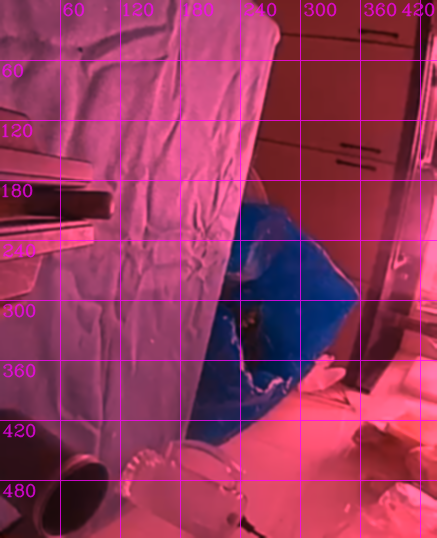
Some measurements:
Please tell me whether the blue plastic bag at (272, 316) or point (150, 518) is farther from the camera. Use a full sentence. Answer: Between point (150, 518) and the blue plastic bag at (272, 316), the one that lies farther from the camera is the blue plastic bag at (272, 316).
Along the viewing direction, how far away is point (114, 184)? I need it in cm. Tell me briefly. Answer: Looking through the camera, point (114, 184) is about 45.4 centimetres away.
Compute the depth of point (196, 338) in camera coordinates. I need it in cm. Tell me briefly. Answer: Point (196, 338) lies at roughly 68.3 centimetres from the camera.
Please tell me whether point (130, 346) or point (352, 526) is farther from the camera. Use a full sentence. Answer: Out of point (130, 346) and point (352, 526), the one further from the camera is point (352, 526).
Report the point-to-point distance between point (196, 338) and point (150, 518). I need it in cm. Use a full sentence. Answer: Measured point to point, point (196, 338) and point (150, 518) are 38.5 centimetres apart.
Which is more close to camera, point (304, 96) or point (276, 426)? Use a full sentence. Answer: Of point (304, 96) and point (276, 426), nearest the camera position is point (276, 426).
